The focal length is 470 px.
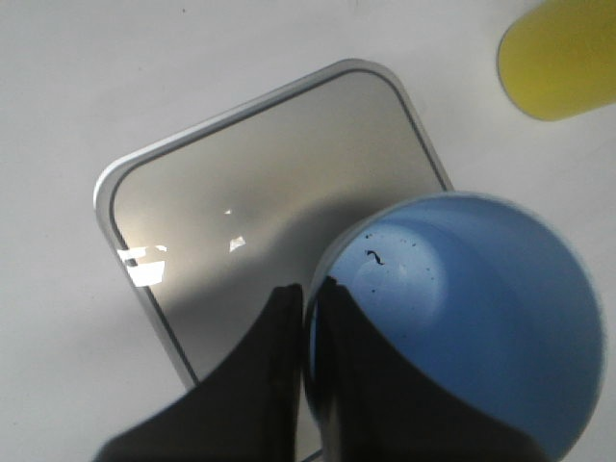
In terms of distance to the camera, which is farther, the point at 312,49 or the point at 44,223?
the point at 312,49

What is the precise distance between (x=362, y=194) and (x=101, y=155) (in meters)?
0.119

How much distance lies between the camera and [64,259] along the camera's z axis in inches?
8.31

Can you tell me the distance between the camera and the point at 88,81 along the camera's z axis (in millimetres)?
217

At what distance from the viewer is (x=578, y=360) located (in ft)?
0.450

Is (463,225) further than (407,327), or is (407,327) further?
(407,327)

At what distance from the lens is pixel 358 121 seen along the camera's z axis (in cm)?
20.5

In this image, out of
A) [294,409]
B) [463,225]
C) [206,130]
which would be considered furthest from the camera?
[206,130]

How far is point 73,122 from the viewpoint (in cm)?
21.4

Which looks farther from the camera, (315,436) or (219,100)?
(219,100)

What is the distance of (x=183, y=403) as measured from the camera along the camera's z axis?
0.069 metres

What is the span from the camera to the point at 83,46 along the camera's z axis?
217 mm

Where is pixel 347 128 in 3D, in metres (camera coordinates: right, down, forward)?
(0.017, -0.035, 0.204)

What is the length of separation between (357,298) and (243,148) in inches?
3.03

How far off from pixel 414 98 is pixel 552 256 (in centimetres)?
12.9

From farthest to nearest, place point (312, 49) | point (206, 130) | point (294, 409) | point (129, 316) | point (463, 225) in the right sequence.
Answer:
point (312, 49), point (129, 316), point (206, 130), point (463, 225), point (294, 409)

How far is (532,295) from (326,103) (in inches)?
4.30

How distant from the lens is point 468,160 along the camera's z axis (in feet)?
0.846

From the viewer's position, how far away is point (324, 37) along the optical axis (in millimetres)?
243

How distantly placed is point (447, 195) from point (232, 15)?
0.485ft

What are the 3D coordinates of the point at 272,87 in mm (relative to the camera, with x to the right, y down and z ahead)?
(-18, -61, 234)

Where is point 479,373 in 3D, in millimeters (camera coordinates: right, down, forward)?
(59, 57, 165)
